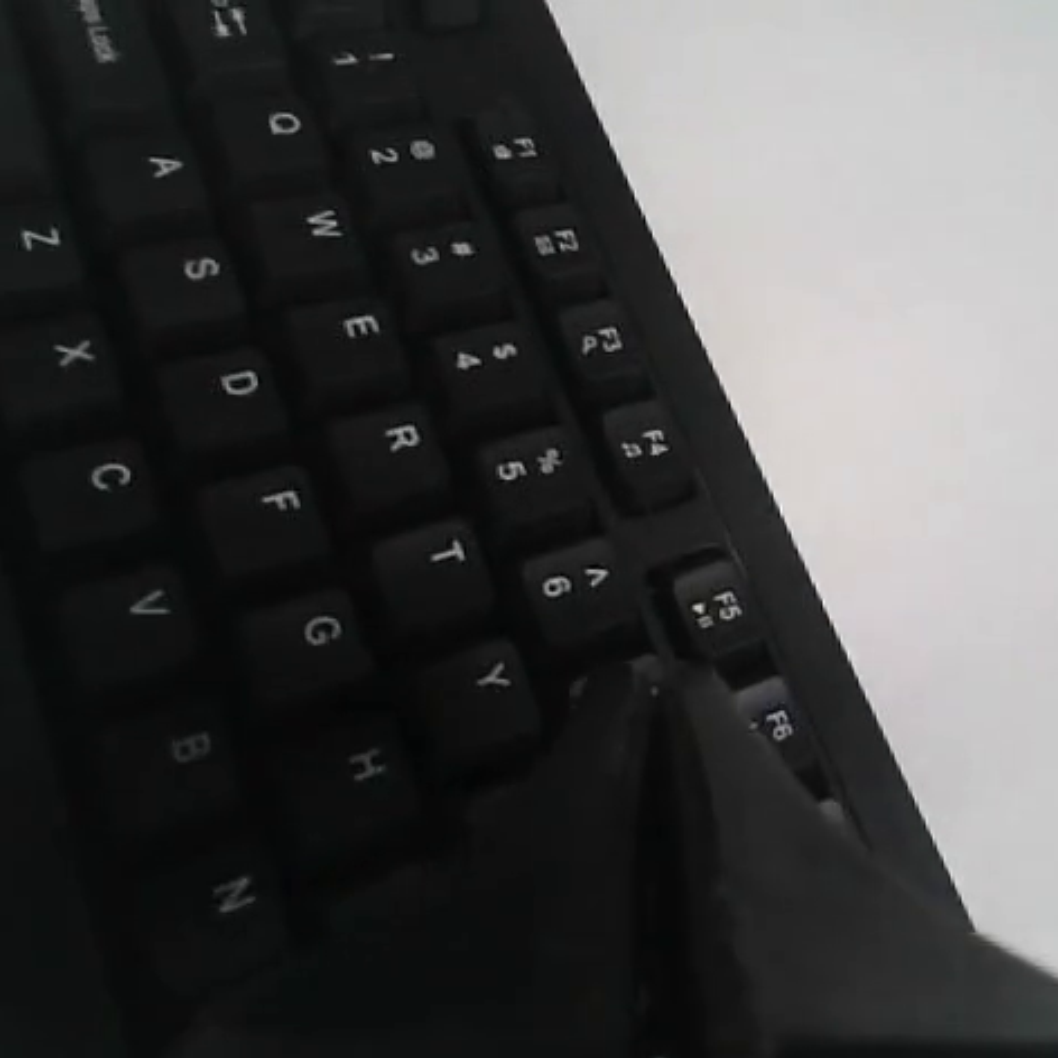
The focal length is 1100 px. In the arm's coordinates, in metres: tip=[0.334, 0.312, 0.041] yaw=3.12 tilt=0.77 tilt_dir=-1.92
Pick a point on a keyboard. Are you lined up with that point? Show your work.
Keyboard: at (335, 438)
Spot straight below the gripper: (575, 824)
Gap right in the image ≈ -0.036 m
Gap up in the image ≈ 0.051 m
Image right, in the arm's axes = (cos(yaw), sin(yaw)) = (cos(3.12), sin(3.12)) = (-1.000, 0.022)
Image up, in the arm's axes = (-sin(yaw), cos(yaw)) = (-0.022, -1.000)
Move = gap right × image right + gap up × image up = -0.036 × (-1.000, 0.022) + 0.051 × (-0.022, -1.000) = (0.035, -0.052) m
New position = tip + move = (0.334, 0.312) + (0.035, -0.052) = (0.369, 0.260) m
Distance to move = √(0.035² + (-0.052)²) = 0.063 m
Lined up (within 0.02 m)? 0.063 ≥ 0.02, so no
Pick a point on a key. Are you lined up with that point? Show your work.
Key: at (131, 633)
Spot straight below the gripper: (575, 824)
Gap right in the image ≈ -0.057 m
Gap up in the image ≈ 0.022 m
Image right, in the arm's axes = (cos(yaw), sin(yaw)) = (cos(3.12), sin(3.12)) = (-1.000, 0.022)
Image up, in the arm's axes = (-sin(yaw), cos(yaw)) = (-0.022, -1.000)
Move = gap right × image right + gap up × image up = -0.057 × (-1.000, 0.022) + 0.022 × (-0.022, -1.000) = (0.057, -0.023) m
New position = tip + move = (0.334, 0.312) + (0.057, -0.023) = (0.391, 0.289) m
Distance to move = √(0.057² + (-0.023)²) = 0.061 m
Lined up (within 0.02 m)? 0.061 ≥ 0.02, so no
